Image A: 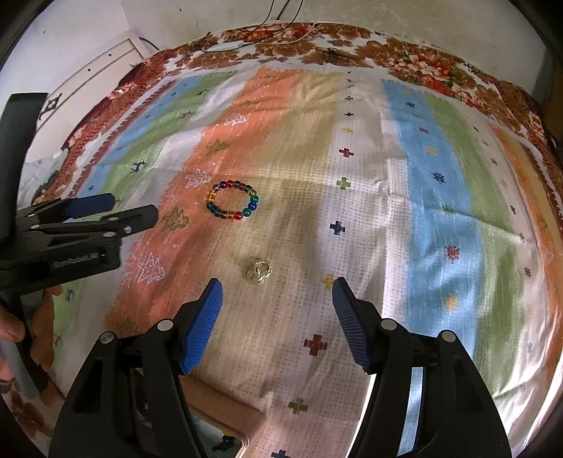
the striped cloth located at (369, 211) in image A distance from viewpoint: 22.4 cm
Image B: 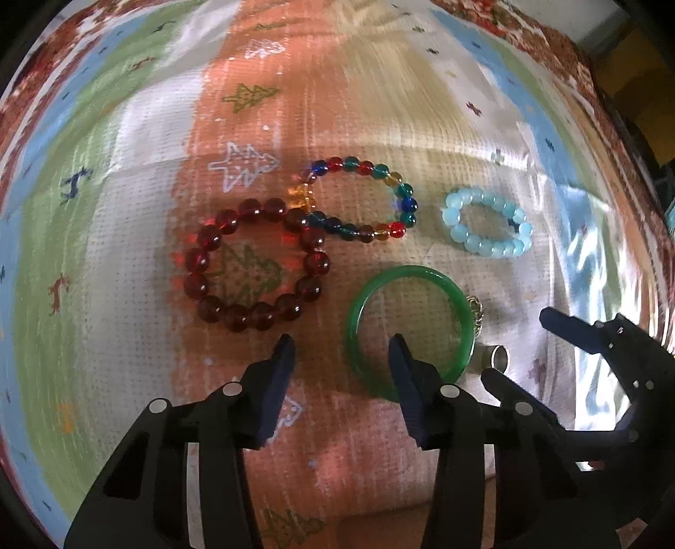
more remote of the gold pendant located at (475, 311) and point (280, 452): The gold pendant located at (475, 311)
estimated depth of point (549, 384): 14.5 cm
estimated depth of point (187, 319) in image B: 11.1 cm
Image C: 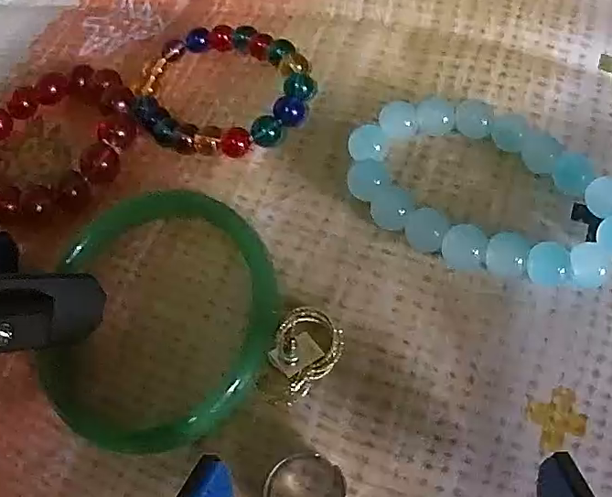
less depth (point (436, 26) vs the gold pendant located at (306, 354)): The gold pendant located at (306, 354)
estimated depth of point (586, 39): 16.3 cm
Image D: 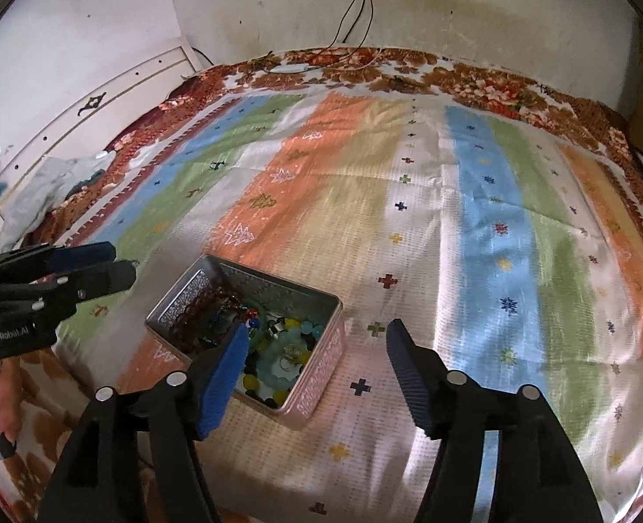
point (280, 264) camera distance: 29.9 cm
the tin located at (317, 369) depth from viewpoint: 16.6 cm
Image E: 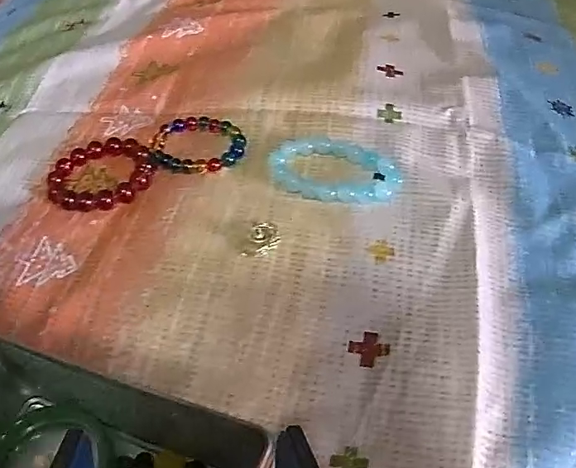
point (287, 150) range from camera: 32.6 cm
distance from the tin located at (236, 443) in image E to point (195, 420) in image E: 1.7 cm
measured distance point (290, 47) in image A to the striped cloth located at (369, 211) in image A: 66.5 cm
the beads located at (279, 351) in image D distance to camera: 22.9 cm
